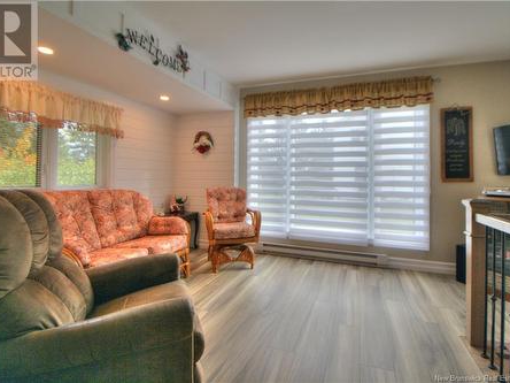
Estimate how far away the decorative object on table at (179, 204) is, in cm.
411.7
